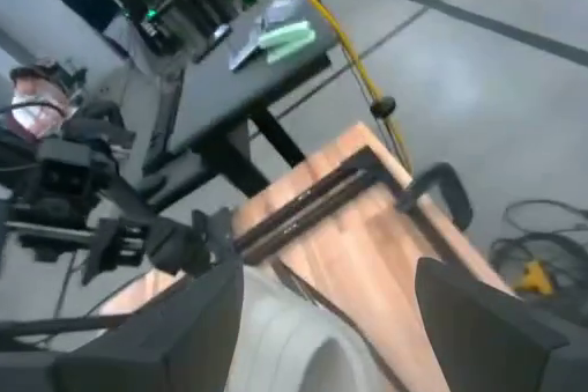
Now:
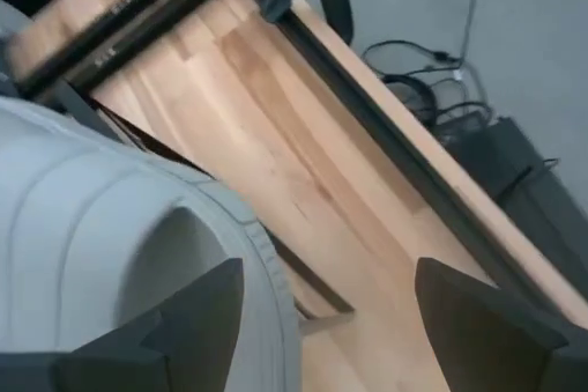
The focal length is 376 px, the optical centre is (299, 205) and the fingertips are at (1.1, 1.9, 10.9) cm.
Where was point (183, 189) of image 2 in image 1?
[334, 329]
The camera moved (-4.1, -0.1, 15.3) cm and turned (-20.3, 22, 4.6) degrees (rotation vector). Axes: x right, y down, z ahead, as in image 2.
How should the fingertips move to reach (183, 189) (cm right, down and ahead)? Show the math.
Match in image 1: (334, 329)
Lens distortion: small
With the camera's turn undone = (334, 329) rotated by (20.3, -22, -4.6) degrees = (191, 195)
Disparity in x = 191 - 183 = 8 px, too small to triangulate
Estimated depth ≈ 13.4 cm
Right of the camera = (x - centre x) * depth / focal length = (183 - 299) * 13.4 / 376 = -4.1 cm
Down from the camera = (y - centre y) * depth / focal length = (189 - 205) * 13.4 / 376 = -0.6 cm
From the fingertips = (right, down, depth) - fingertips = (-4.1, -0.6, 13.4) - (1.1, 1.9, 10.9) = (-5.2, -2.5, 2.5) cm
Between the fingers? no
